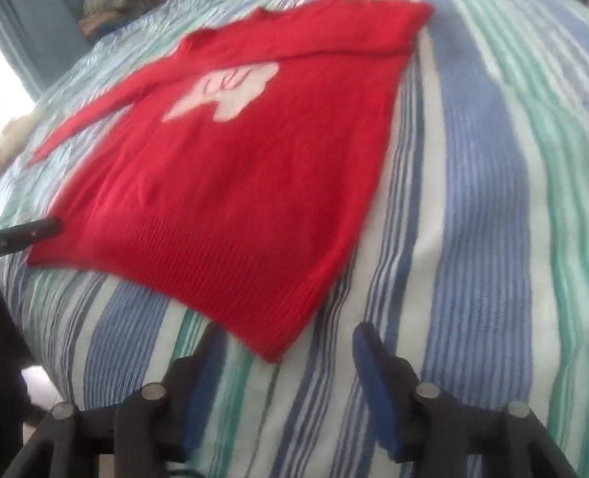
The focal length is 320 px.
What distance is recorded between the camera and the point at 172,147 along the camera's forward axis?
0.827ft

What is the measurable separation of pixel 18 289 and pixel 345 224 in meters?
0.327

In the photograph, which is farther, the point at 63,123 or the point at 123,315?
the point at 63,123

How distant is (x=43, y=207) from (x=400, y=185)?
398 millimetres

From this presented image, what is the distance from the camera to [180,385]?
78 millimetres

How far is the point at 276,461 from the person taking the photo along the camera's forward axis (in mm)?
120

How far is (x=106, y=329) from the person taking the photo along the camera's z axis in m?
0.175

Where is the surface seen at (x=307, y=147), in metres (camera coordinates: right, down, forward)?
(0.008, -0.060, 0.203)

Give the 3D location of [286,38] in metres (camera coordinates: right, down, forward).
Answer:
(-0.009, -0.245, 0.335)

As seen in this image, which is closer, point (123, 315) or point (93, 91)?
point (123, 315)

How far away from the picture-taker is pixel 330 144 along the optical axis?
199mm

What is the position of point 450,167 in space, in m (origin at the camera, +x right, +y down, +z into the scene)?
(0.093, -0.043, 0.171)

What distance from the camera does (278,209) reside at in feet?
0.586

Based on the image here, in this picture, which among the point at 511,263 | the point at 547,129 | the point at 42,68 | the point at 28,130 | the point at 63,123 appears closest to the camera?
the point at 511,263

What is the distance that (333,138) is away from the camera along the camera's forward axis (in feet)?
0.661

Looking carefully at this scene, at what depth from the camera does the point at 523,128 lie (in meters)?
0.170

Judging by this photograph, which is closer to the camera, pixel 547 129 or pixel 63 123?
pixel 547 129

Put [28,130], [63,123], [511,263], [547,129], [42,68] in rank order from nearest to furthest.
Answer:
[511,263] < [547,129] < [63,123] < [28,130] < [42,68]

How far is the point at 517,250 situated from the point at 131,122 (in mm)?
403

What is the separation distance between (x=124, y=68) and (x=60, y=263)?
21.22 inches

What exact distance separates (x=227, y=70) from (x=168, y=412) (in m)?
0.360

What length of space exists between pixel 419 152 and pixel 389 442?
0.168 m

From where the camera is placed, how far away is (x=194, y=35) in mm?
441
